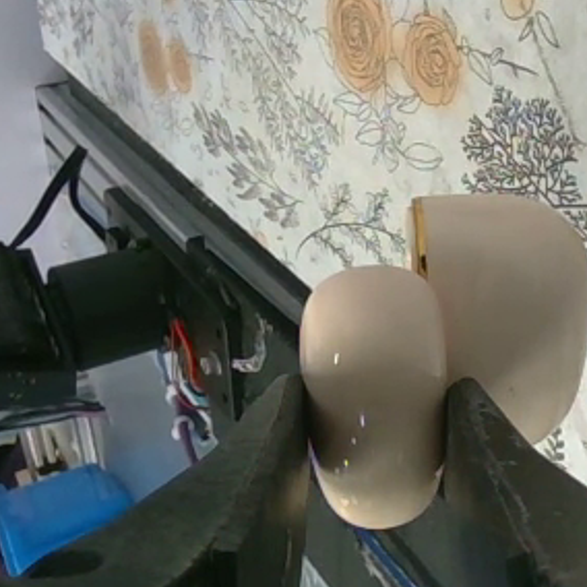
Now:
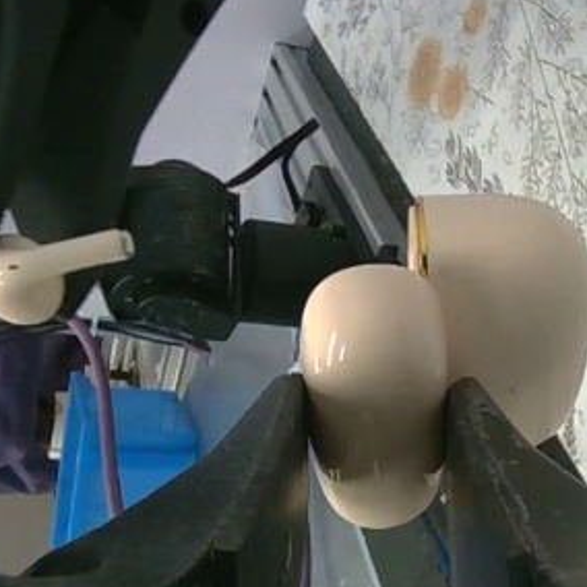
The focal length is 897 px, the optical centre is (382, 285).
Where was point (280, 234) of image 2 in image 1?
[85, 272]
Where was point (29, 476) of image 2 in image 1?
out of view
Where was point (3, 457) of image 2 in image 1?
out of view
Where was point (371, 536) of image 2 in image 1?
hidden
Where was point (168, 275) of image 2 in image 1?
out of view
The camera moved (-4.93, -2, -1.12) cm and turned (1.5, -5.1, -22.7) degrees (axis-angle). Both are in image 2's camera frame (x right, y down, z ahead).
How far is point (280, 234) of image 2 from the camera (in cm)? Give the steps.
In image 1: (85, 272)
Lens distortion: small
Corrected for the turn = (85, 272) rotated by (-1.5, 5.1, 22.7) degrees = (192, 200)
Shift in x = 192 - 280 = -88 px
Pixels from centre = 192 - 382 = -190 px
Depth = (focal length · move right - pixels from centre · move ahead) / shift = (897 · (-4.93) - (-190) · (-1.12)) / (-88) = (-4422.21 - 212.8) / (-88) = -4635.01 / (-88) = 52.7 cm
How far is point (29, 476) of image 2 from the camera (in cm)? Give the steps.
In image 1: out of view, so can't triangulate
Depth by eye ≈ 144.6 cm
